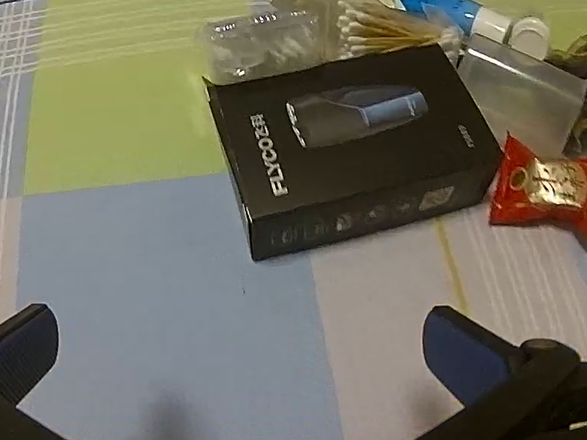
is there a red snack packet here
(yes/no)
Yes
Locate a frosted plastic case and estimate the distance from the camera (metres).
(523, 91), 0.286 meters
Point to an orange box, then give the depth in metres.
I can't tell, because I don't see any orange box.
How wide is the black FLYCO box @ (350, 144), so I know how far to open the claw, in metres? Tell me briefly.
About 0.088 meters.
